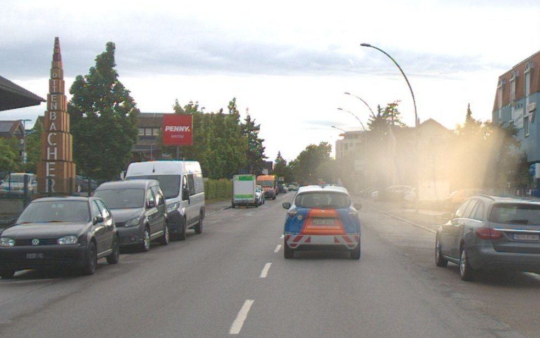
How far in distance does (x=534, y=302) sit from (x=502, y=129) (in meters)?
55.5

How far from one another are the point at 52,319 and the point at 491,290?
258 inches

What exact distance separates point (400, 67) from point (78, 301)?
144 ft

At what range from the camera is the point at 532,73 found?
66.4 metres

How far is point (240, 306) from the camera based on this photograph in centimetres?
1154

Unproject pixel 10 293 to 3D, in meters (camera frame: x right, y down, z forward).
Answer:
(-4.11, 1.88, 14.38)

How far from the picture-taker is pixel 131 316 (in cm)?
1091

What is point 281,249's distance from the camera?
72.6 feet

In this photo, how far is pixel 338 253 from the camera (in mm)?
20283

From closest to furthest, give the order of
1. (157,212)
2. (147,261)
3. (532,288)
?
1. (532,288)
2. (147,261)
3. (157,212)

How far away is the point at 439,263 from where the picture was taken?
60.1ft

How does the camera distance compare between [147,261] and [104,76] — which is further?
[104,76]

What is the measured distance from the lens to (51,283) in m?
15.5

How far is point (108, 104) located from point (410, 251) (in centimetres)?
2995

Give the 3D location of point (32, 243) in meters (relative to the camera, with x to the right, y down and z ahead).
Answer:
(-4.26, 1.28, 16.32)

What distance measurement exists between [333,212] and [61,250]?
18.5 feet

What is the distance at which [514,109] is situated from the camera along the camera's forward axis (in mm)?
71405

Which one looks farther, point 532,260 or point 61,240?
point 61,240

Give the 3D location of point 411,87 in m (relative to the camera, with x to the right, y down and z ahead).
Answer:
(8.77, -4.81, 54.62)

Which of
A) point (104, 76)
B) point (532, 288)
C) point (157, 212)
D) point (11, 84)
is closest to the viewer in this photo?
point (532, 288)

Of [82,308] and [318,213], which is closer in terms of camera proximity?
[82,308]

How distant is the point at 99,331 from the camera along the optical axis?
32.1 feet

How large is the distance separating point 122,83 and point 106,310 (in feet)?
127
